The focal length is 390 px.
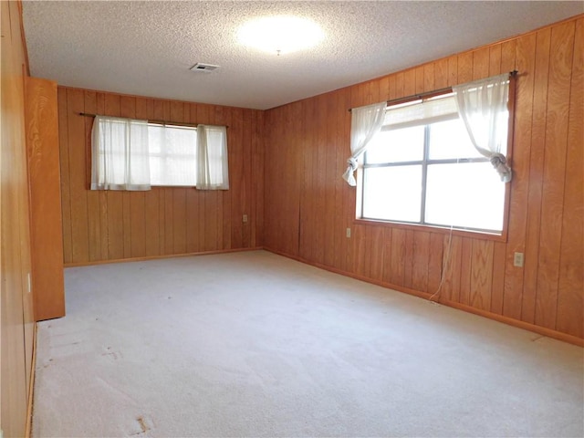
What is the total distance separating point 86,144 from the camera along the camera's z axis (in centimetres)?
524

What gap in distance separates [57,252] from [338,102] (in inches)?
138

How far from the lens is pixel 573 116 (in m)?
2.81

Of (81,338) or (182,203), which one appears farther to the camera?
(182,203)

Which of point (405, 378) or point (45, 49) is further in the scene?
point (45, 49)

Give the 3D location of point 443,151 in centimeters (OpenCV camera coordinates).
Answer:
(146, -65, 377)

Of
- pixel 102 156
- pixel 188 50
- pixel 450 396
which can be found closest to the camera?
pixel 450 396

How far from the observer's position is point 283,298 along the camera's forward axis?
386cm

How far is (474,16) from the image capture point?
9.05 ft

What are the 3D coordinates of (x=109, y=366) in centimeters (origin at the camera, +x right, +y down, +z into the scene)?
(-113, 91, 242)

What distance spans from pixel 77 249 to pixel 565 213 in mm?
5494

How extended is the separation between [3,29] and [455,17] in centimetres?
271

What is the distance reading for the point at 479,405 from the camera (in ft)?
6.62

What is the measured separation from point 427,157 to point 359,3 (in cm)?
180

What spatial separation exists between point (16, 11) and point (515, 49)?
3550 millimetres

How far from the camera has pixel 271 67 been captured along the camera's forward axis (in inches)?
159

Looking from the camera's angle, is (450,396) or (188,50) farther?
(188,50)

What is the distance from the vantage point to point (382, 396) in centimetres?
210

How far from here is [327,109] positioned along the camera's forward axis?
513 cm

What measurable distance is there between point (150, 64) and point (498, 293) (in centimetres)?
393

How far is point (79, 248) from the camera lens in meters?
5.29

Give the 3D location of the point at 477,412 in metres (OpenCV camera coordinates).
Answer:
(0.93, 0.97, 1.95)

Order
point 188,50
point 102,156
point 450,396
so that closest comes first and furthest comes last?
point 450,396, point 188,50, point 102,156
